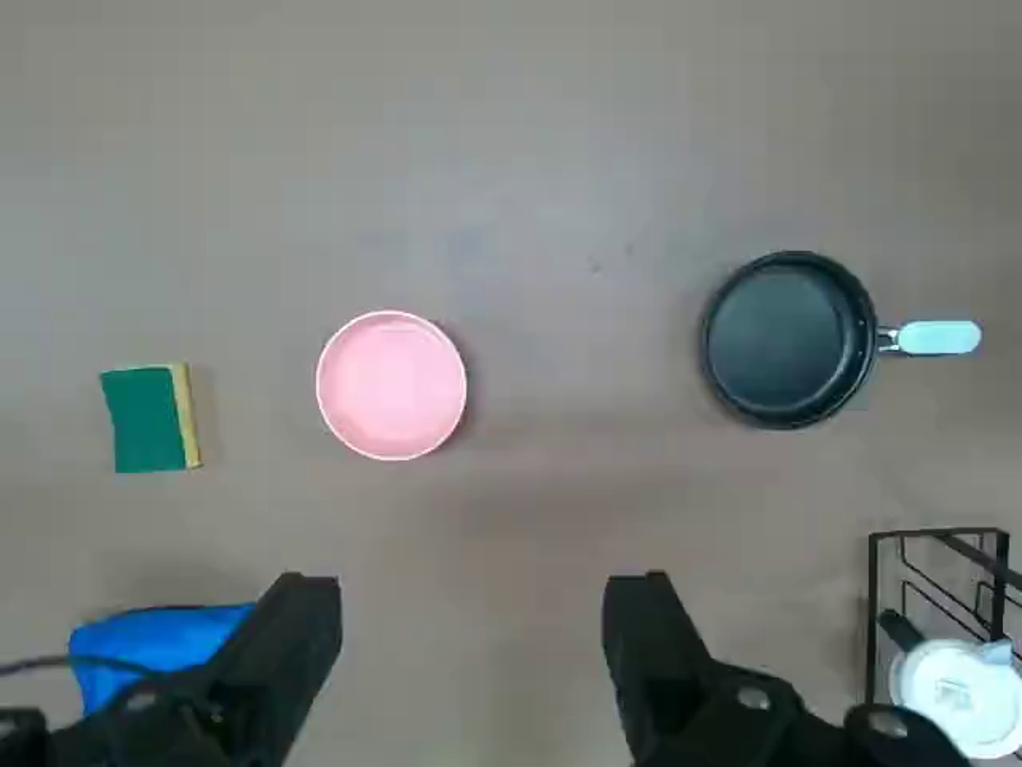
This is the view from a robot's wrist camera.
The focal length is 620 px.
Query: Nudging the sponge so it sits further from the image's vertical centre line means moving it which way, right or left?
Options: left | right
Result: left
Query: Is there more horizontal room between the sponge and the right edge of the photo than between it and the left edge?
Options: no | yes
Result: yes
